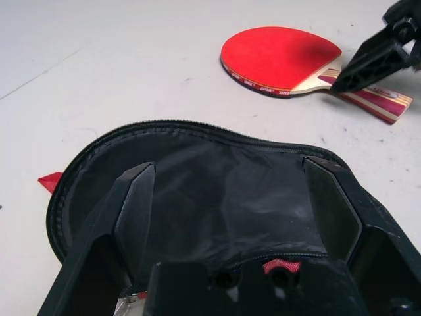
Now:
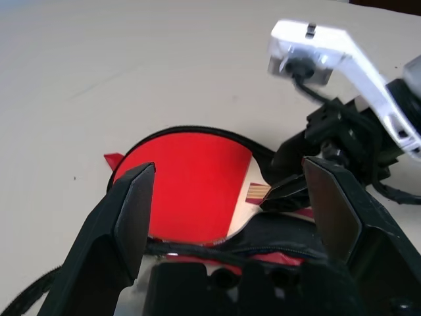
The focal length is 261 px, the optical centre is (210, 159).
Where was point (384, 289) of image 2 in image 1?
on the gripper
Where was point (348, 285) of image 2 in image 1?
on the gripper
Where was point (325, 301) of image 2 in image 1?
on the gripper
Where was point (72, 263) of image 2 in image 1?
on the gripper
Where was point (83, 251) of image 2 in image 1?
on the gripper
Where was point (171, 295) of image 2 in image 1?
on the gripper
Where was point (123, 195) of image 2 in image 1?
on the gripper
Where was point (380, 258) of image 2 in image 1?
on the gripper
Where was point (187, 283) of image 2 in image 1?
on the gripper
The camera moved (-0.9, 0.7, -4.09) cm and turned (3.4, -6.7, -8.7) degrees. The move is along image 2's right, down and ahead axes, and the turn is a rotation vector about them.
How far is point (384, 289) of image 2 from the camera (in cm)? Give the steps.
In image 1: it moves with the camera, so can't triangulate
Estimated depth ~ 7.4 cm
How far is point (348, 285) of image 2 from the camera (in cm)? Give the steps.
In image 1: it moves with the camera, so can't triangulate
Estimated depth ~ 6.0 cm
